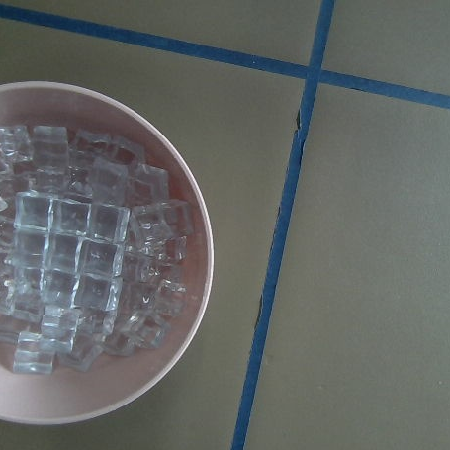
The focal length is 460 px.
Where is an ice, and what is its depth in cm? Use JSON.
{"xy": [31, 360], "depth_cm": 31.3}
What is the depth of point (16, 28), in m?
0.35
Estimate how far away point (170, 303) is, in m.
0.32
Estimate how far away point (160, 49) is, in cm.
35.6
